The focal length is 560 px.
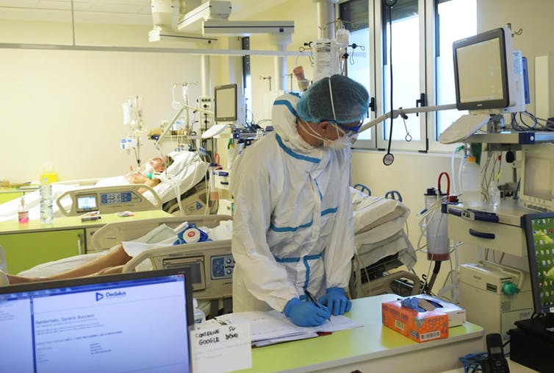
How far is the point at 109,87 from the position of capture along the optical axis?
25.3 feet

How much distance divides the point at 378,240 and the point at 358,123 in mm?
1051

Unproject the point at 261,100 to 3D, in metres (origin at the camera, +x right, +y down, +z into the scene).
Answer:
(-0.19, -1.07, 6.96)

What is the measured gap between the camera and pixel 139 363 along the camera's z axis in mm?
1094

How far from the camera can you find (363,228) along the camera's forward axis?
2791 mm

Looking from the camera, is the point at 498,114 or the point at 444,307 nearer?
the point at 444,307

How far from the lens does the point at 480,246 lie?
2.11 meters

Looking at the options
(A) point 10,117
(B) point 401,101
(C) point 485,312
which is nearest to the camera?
(C) point 485,312

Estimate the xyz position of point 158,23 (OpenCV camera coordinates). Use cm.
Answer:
(-97, -133, 460)

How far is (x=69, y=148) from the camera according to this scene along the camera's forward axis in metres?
7.54

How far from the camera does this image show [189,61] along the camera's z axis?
8148 millimetres

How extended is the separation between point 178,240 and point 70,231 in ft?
4.24

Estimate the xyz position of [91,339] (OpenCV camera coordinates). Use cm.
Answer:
(-35, 29, 106)

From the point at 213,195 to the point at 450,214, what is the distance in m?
3.15

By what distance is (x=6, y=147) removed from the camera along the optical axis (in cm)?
722

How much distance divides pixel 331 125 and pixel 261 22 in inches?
75.3

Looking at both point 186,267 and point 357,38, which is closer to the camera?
point 186,267

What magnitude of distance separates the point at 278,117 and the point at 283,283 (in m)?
0.57

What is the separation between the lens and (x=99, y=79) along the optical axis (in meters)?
7.66

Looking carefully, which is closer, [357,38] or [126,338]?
[126,338]

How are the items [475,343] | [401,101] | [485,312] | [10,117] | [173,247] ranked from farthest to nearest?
1. [10,117]
2. [401,101]
3. [173,247]
4. [485,312]
5. [475,343]

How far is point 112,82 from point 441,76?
5081 mm

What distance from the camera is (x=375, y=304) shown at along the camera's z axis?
1938 millimetres
